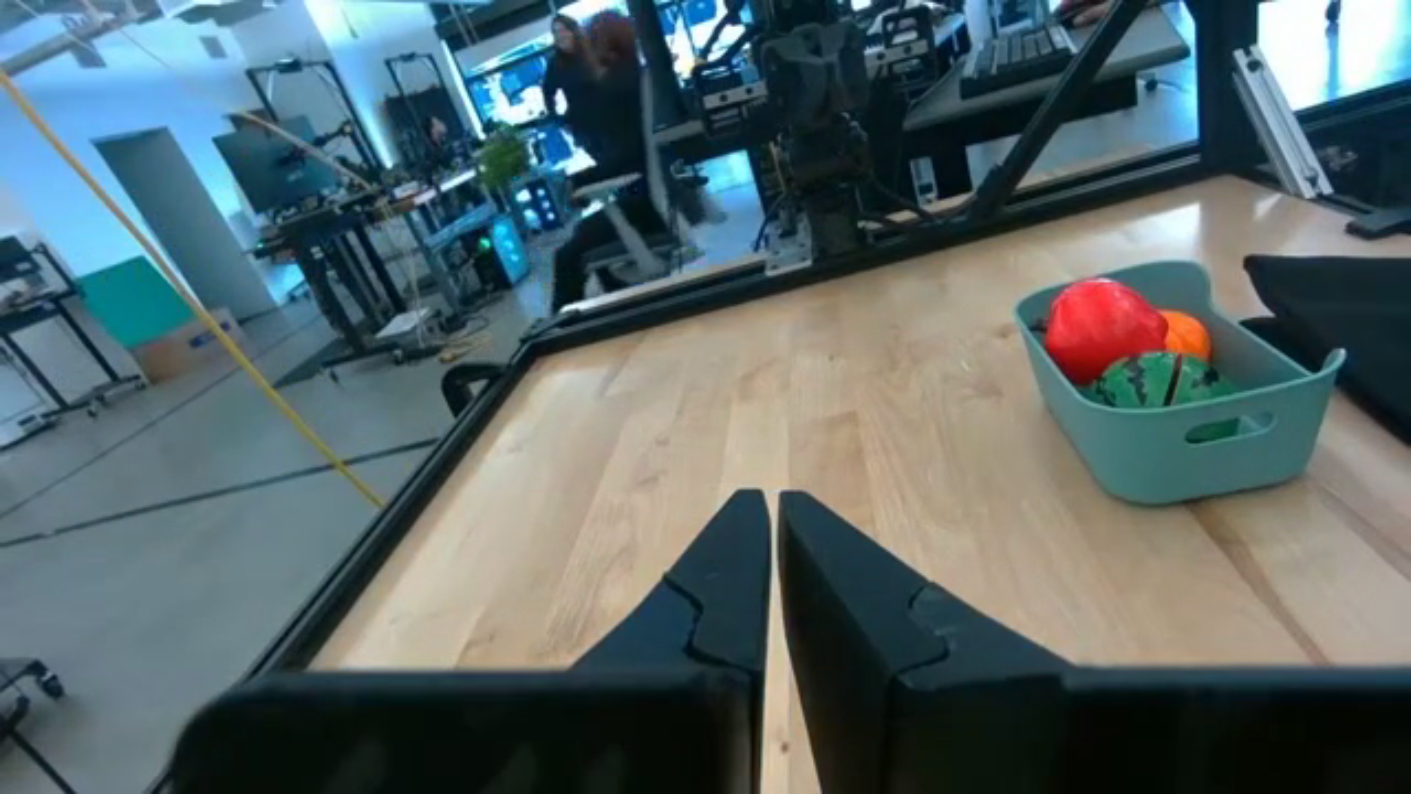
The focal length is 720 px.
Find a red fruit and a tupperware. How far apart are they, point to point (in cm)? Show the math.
Red fruit: pixel (1101, 325), depth: about 36.1 cm
Tupperware: pixel (1204, 426), depth: about 31.0 cm
Offset across the image: about 5.3 cm
Depth offset = 36.1 - 31.0 = 5.1 cm
Total distance = sqrt(offset across the image^2 + depth offset^2) = sqrt(5.3^2 + 5.1^2) = 7.4 cm
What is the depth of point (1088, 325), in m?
0.364
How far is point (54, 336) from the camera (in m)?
5.210
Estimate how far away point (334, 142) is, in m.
4.632
